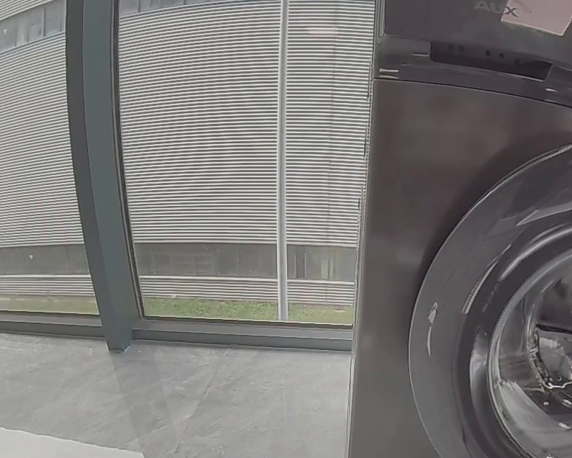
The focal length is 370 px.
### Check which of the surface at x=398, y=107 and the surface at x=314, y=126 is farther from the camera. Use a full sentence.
Measured from the camera, the farther of the surface at x=398, y=107 and the surface at x=314, y=126 is the surface at x=314, y=126.

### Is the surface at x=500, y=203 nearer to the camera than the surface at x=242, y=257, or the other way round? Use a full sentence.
Of the surface at x=500, y=203 and the surface at x=242, y=257, the one nearer the lens is the surface at x=500, y=203.

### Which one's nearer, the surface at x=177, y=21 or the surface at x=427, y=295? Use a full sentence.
Comparing how far the surface at x=177, y=21 and the surface at x=427, y=295 are from the camera, the nearer is the surface at x=427, y=295.

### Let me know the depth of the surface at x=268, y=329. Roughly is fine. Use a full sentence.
The estimated depth of the surface at x=268, y=329 from the camera is 1248 mm.

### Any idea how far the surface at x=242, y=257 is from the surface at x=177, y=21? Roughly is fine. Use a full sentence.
The 3D distance between the surface at x=242, y=257 and the surface at x=177, y=21 comes to 763 mm.

